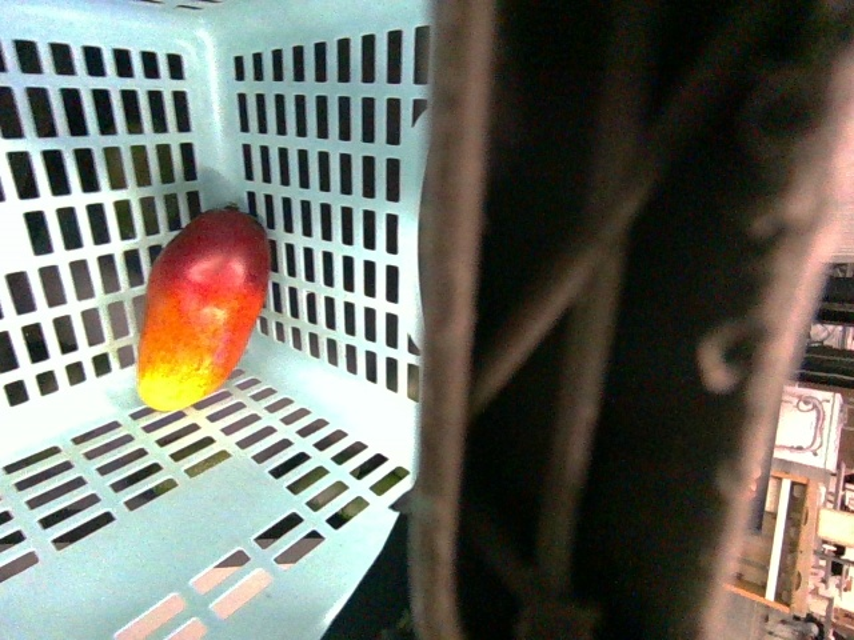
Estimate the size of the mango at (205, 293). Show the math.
Physical size ≈ 10.9 cm
Edge pixels: (188, 404), (219, 209)
Apparent size = √((219 − 188)² + (404 − 209)²) = 197 px
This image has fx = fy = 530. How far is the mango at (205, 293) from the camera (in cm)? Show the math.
Distance = focal length × physical size ÷ apparent size = 530 × 10.9 ÷ 197 = 29.3 cm
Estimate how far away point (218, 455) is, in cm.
27.3
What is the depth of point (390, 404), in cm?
28.9
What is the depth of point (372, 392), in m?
0.29
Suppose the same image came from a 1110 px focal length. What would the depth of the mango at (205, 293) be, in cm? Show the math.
Distance = focal length × physical size ÷ apparent size = 1110 × 10.9 ÷ 197 = 61.4 cm
